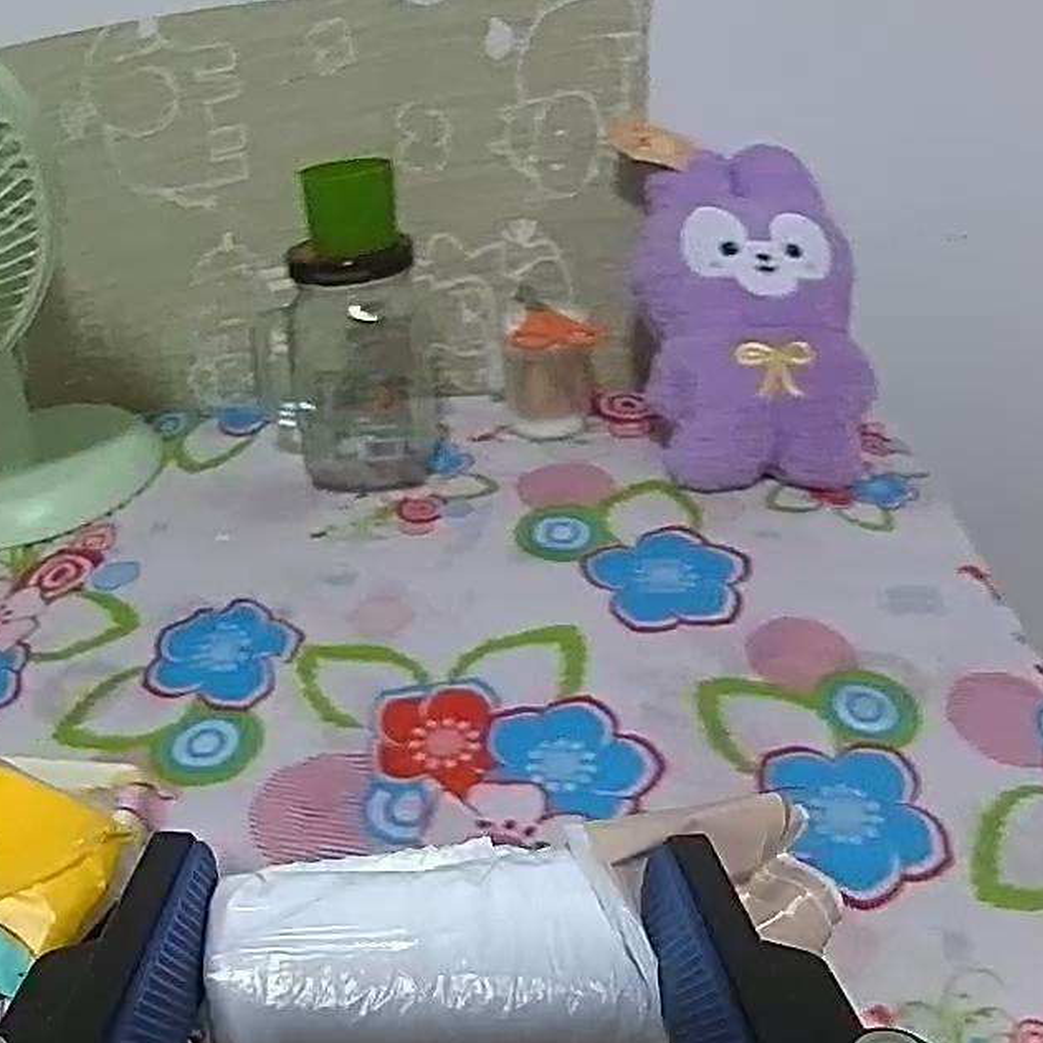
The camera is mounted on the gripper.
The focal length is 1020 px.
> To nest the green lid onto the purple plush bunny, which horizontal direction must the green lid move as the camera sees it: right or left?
Right
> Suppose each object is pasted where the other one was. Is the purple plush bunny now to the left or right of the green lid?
Left
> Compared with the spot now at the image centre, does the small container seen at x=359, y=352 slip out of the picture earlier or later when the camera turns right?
Earlier
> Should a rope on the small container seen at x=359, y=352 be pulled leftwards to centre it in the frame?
No
